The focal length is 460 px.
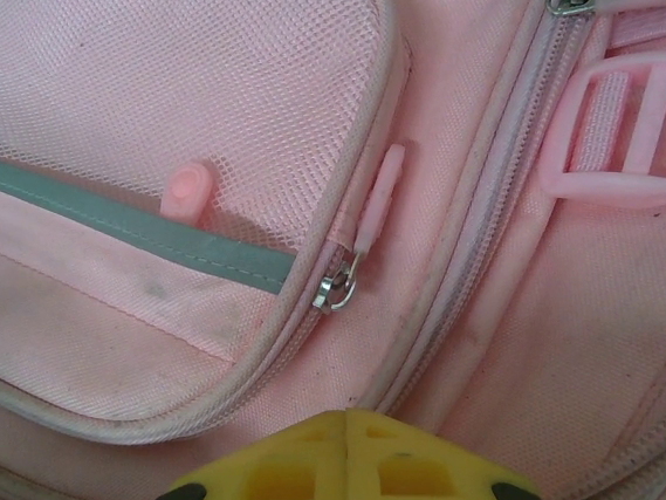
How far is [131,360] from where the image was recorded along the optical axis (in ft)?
0.386

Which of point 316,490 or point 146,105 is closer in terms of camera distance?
point 316,490

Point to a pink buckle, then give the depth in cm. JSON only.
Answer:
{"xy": [634, 125], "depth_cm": 10.0}

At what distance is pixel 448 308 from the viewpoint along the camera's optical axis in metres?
0.106

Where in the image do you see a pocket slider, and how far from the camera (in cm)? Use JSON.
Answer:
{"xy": [337, 286], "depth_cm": 11.1}

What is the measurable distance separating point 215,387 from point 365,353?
3.6 cm

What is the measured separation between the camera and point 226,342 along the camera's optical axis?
0.109m

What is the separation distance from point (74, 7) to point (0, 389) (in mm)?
126

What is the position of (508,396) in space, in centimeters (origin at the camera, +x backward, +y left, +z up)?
(-10.4, -4.0, -3.3)

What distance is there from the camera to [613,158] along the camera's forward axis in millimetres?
100

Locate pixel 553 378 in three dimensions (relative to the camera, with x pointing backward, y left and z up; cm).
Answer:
(-10.0, -4.9, -2.8)

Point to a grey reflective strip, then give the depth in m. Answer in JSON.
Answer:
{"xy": [139, 226], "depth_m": 0.126}

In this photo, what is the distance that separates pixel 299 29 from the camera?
5.06 inches

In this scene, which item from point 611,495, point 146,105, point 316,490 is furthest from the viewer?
point 146,105

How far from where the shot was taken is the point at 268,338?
0.105 m

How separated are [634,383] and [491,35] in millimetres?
87

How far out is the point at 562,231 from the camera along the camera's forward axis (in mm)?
109

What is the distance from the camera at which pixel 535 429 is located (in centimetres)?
9.7

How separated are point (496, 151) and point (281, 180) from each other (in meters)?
0.053

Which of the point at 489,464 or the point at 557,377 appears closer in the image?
the point at 489,464
